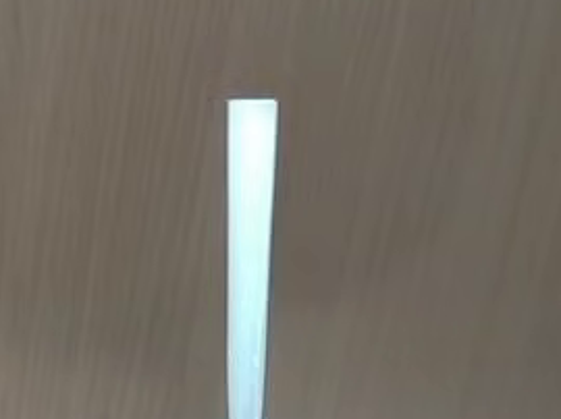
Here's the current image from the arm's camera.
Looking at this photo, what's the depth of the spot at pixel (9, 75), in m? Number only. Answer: 0.290
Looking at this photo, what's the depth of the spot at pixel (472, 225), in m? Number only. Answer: 0.525
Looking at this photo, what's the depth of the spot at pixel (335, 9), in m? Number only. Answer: 0.400
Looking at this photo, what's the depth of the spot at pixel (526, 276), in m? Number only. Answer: 0.589
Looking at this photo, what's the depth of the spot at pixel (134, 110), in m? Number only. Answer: 0.330
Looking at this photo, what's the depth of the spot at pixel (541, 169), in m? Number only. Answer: 0.572
